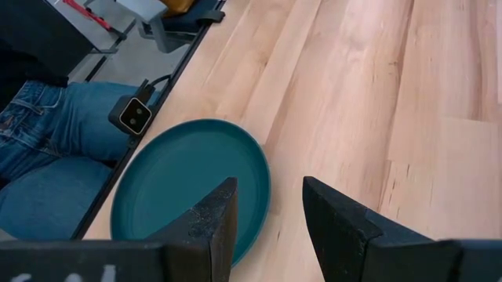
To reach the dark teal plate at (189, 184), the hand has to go left.
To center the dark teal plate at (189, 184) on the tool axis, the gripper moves 3 in left and 4 in down.
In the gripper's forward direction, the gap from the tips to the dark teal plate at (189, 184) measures 7 in.
